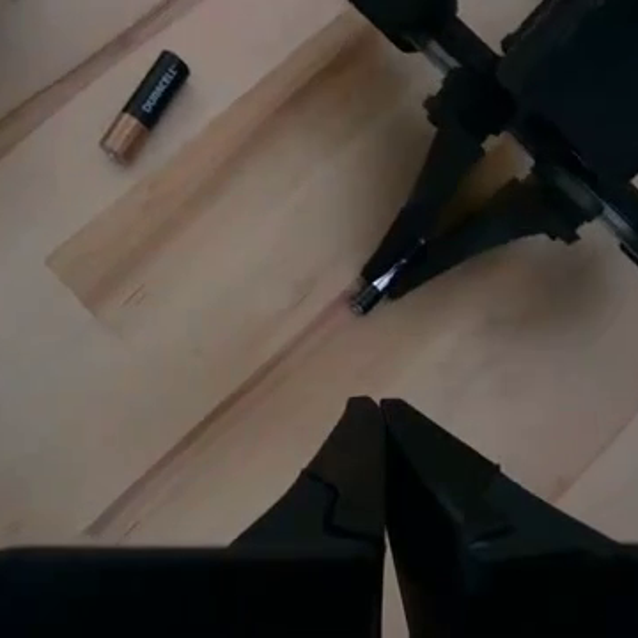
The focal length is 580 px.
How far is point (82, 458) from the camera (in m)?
0.23
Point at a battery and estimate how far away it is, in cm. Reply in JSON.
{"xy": [142, 112], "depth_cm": 23.1}
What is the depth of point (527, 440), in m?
0.26
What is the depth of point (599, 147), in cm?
17.4
